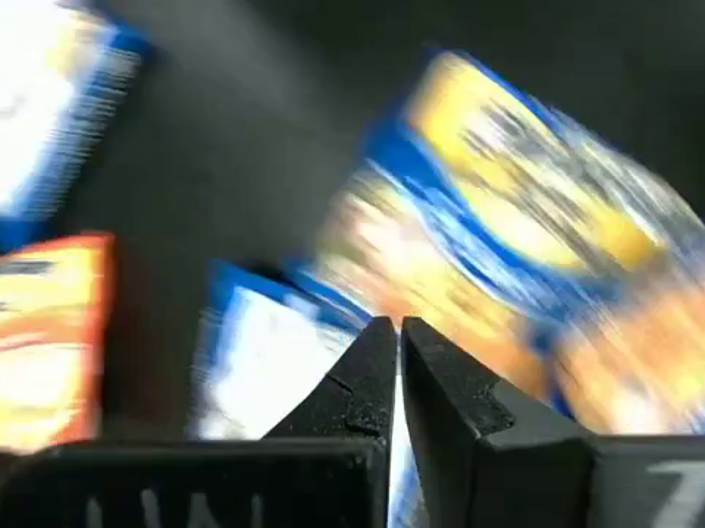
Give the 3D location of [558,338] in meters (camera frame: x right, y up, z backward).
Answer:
(0.069, -0.025, -0.159)

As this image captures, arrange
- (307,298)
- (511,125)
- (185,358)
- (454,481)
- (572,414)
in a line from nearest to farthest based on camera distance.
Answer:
(454,481) < (572,414) < (511,125) < (307,298) < (185,358)

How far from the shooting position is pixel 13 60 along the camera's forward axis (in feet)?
0.799

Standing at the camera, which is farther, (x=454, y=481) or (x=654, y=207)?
(x=654, y=207)

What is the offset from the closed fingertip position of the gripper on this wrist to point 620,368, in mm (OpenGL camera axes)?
(73, -16, -41)

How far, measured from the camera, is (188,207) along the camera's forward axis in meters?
0.252

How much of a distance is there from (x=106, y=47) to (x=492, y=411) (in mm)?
263

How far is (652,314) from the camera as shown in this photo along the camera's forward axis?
147 mm

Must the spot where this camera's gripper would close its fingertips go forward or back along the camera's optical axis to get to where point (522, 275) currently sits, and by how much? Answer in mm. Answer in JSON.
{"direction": "forward", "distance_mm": 67}

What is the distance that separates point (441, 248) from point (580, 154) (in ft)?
0.206

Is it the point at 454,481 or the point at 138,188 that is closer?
the point at 454,481

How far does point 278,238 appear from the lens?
0.237 meters

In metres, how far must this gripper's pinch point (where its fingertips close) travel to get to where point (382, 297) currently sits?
0.081

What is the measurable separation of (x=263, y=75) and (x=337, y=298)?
12.1 cm

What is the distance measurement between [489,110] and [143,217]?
187 mm

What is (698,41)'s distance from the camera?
0.184 metres

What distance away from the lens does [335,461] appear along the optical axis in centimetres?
3.4

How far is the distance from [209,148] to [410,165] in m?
0.116

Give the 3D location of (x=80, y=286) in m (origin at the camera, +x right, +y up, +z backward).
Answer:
(-0.146, -0.012, -0.258)

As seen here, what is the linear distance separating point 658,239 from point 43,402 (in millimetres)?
286

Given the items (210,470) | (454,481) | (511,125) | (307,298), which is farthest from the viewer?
(307,298)

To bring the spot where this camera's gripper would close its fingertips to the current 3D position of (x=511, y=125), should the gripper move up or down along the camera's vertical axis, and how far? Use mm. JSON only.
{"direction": "up", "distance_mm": 71}

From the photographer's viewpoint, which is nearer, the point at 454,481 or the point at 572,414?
the point at 454,481

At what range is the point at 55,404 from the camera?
0.797ft

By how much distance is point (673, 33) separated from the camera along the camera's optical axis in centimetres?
18.7

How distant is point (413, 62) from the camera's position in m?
0.217

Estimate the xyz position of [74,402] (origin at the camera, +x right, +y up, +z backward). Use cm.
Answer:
(-14.2, -7.1, -24.5)
